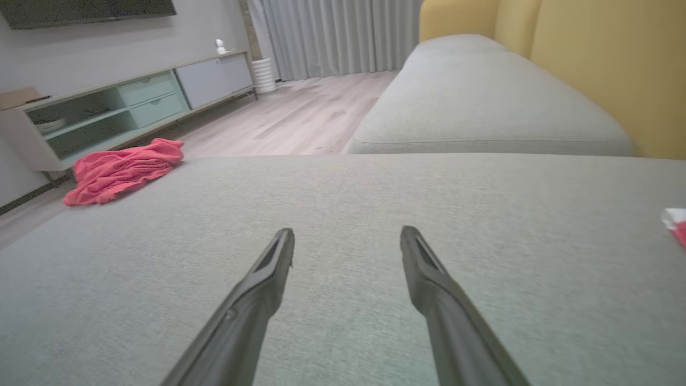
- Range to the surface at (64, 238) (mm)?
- 346 mm.
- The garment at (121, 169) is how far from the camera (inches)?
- 17 in.
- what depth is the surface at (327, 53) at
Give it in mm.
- 3474 mm.
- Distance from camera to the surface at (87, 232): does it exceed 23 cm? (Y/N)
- Y.
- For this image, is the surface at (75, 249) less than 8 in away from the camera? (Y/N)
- N.
